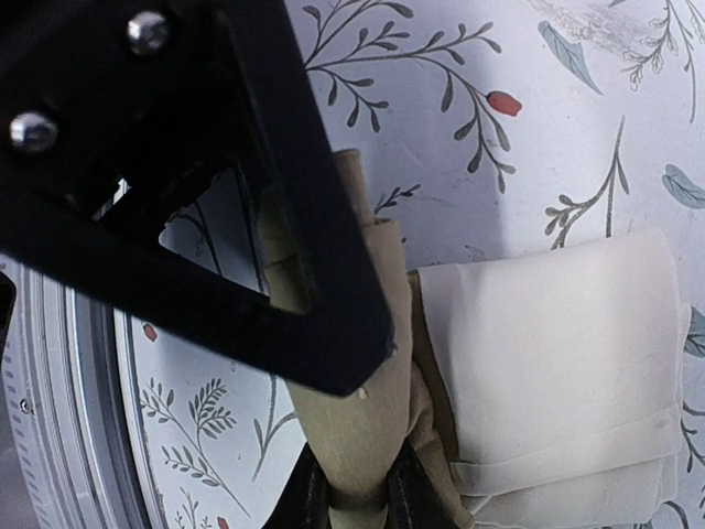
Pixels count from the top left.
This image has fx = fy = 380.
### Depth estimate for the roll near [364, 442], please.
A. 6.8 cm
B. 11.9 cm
A. 6.8 cm

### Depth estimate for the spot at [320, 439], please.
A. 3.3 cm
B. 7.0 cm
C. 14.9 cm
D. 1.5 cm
B. 7.0 cm

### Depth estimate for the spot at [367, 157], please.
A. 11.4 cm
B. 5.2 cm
A. 11.4 cm

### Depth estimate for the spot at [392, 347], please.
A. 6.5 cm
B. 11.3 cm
A. 6.5 cm

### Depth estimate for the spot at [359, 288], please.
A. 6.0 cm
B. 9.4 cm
A. 6.0 cm

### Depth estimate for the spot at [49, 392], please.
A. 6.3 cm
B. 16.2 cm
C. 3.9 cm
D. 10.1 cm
B. 16.2 cm

